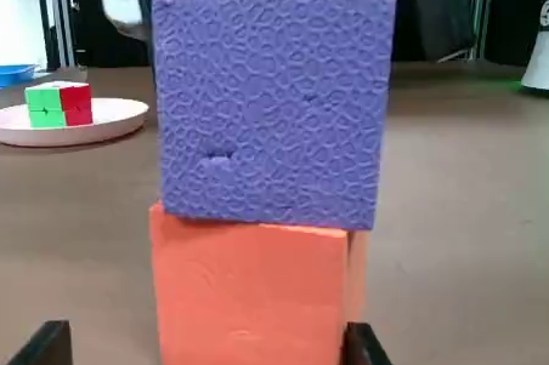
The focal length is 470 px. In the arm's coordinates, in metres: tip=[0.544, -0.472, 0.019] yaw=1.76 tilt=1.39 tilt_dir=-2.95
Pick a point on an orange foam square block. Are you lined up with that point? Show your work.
Orange foam square block: pixel (256, 300)
Spot straight below the gripper: (211, 329)
Gap right in the picture ≈ 0.015 m
Gap up in the picture ≈ -0.009 m (measured parallel to the ground, though from here the point appears above the landing spot)
Picture right, in the arm's axes = (cos(yaw), sin(yaw)) = (cos(1.76), sin(1.76)) = (-0.188, 0.982)
Picture up, in the arm's axes = (-sin(yaw), cos(yaw)) = (-0.982, -0.188)
Move = gap right × picture right + gap up × picture up = 0.015 × (-0.188, 0.982) + (-0.009) × (-0.982, -0.188) = (0.006, 0.016) m
New position = tip + move = (0.544, -0.472) + (0.006, 0.016) = (0.550, -0.456) m
Distance to move = √(0.006² + 0.016²) = 0.017 m
Lined up (within 0.02 m)? 0.017 < 0.02, so yes
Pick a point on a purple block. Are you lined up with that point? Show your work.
Purple block: pixel (273, 79)
Spot straight below the gripper: (211, 329)
Gap right in the picture ≈ 0.021 m
Gap up in the picture ≈ -0.012 m (measured parallel to the ground, though from here the point appears above the landing spot)
Picture right, in the arm's axes = (cos(yaw), sin(yaw)) = (cos(1.76), sin(1.76)) = (-0.188, 0.982)
Picture up, in the arm's axes = (-sin(yaw), cos(yaw)) = (-0.982, -0.188)
Move = gap right × picture right + gap up × picture up = 0.021 × (-0.188, 0.982) + (-0.012) × (-0.982, -0.188) = (0.008, 0.023) m
New position = tip + move = (0.544, -0.472) + (0.008, 0.023) = (0.552, -0.449) m
Distance to move = √(0.008² + 0.023²) = 0.024 m
Lined up (within 0.02 m)? 0.024 ≥ 0.02, so no
